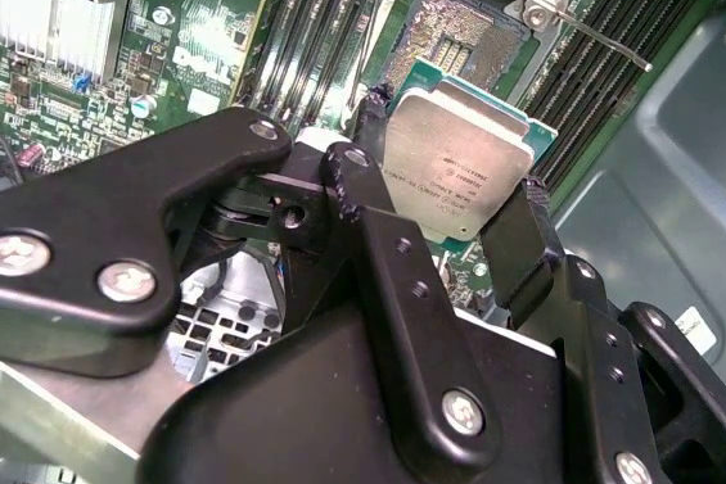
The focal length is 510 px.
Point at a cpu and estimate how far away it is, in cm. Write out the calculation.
Position in the image: (465, 145)
Edge pixels: (387, 123), (509, 195)
Apparent size = √((509 - 387)² + (195 - 123)²) = 142 px
Actual size ≈ 4.2 cm
Distance from the camera = focal length · actual size / apparent size = 510 · 4.2 / 142 = 15.1 cm
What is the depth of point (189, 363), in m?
0.28
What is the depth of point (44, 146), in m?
0.25
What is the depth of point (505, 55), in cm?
22.6
